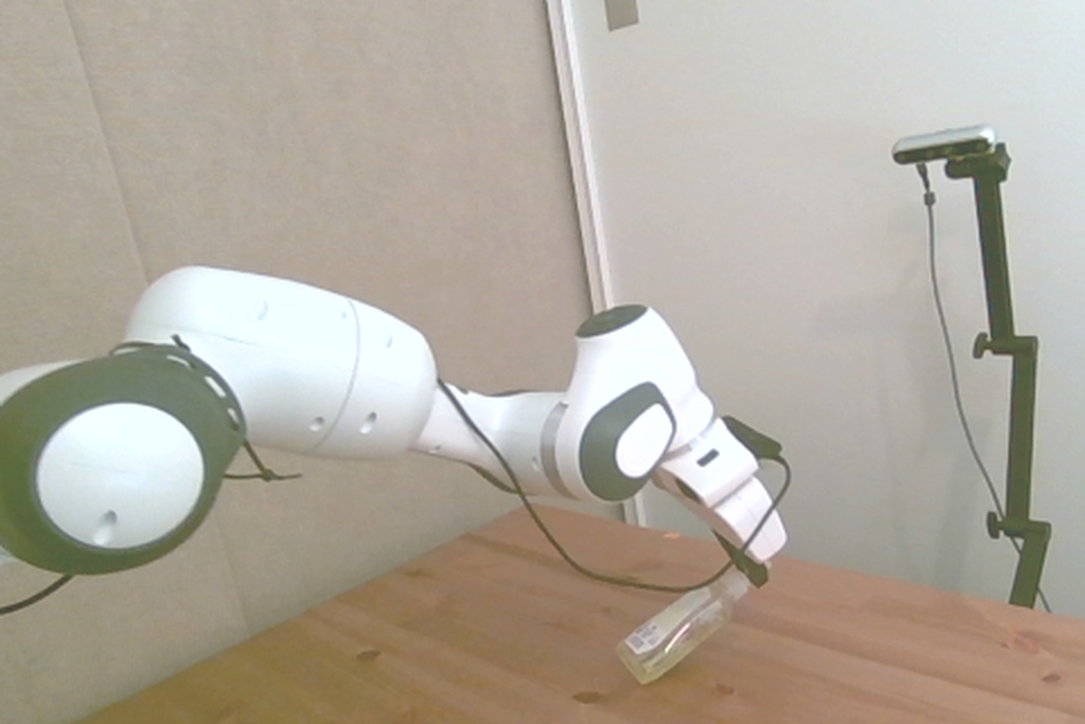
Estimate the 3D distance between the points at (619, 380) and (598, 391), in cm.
2.1
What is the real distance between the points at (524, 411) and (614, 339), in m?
0.107
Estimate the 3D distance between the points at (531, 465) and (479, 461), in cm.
5.0
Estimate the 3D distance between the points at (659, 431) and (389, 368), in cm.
25.9
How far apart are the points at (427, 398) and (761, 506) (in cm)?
33.8
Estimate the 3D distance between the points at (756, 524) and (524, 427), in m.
0.226
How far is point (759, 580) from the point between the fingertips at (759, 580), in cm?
1.3
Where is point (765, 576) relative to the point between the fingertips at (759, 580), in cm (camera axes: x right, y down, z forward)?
0.6, -0.7, -1.0
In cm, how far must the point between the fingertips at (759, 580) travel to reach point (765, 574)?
1.6
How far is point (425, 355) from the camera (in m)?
0.598
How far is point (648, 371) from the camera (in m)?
0.771
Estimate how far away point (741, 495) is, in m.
0.805
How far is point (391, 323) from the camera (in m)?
0.587
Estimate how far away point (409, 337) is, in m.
0.592
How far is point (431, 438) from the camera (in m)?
0.729
